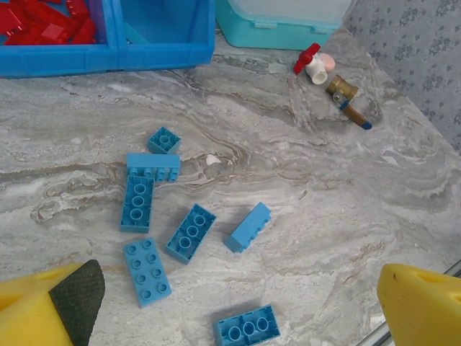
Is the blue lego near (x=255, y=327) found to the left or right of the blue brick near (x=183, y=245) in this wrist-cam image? right
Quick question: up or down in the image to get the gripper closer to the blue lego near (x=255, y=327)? down
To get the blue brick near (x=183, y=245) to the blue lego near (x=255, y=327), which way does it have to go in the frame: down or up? down
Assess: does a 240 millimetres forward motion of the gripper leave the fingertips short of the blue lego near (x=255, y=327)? nope
